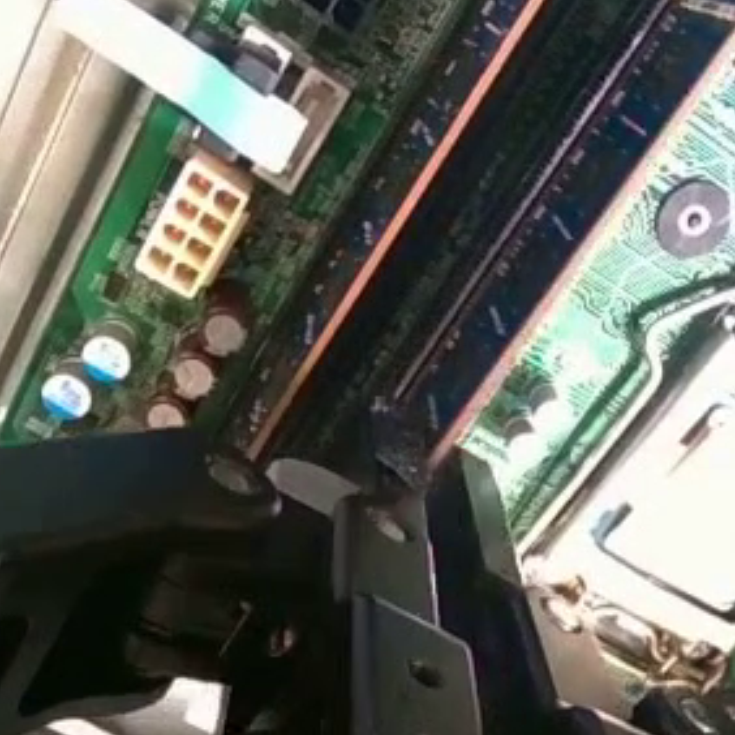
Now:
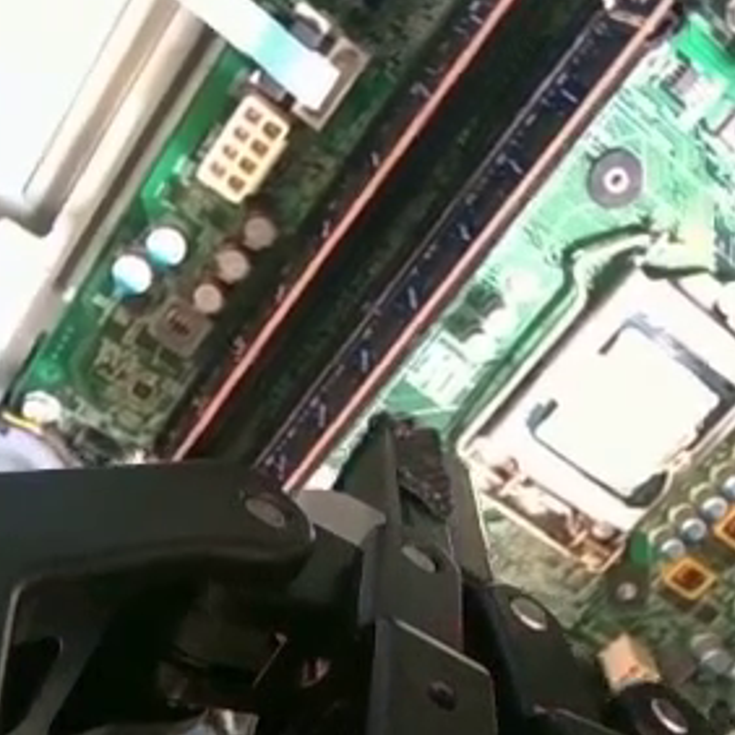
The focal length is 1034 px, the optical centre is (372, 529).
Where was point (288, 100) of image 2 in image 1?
[242, 161]
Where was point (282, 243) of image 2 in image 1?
[257, 340]
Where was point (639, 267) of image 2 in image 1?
[731, 329]
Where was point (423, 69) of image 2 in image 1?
[424, 100]
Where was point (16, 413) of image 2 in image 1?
out of view
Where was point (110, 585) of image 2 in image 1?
on the gripper
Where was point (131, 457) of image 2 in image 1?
hidden
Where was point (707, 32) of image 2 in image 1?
out of view
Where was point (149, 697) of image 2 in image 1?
on the gripper
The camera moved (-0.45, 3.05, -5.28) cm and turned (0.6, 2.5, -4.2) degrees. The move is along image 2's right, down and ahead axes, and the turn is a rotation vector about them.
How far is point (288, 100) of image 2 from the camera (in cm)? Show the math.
In image 1: (242, 161)
Lens distortion: small
Corrected for the turn = (242, 161) rotated by (-0.6, -2.5, 4.2) degrees = (224, 161)
Parallax in x = 224 - 288 = -64 px
Pixels from centre = 224 - 372 = -148 px
Depth = (focal length · move right - pixels from centre · move ahead) / parallax = (1034 · (-0.45) - (-148) · (-5.28)) / (-64) = (-465.3 - 781.44) / (-64) = -1246.74 / (-64) = 19.5 cm
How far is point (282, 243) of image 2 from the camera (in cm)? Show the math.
In image 1: (257, 340)
Lens distortion: small
Corrected for the turn = (257, 340) rotated by (-0.6, -2.5, 4.2) degrees = (225, 341)
Parallax in y = 341 - 243 = 98 px
Pixels from centre = 341 - 529 = -188 px
Depth = (focal length · move down - pixels from centre · move ahead) / parallax = (1034 · 3.05 - (-188) · (-5.28)) / 98 = (3153.7 - 992.64) / 98 = 2161.06 / 98 = 22.1 cm
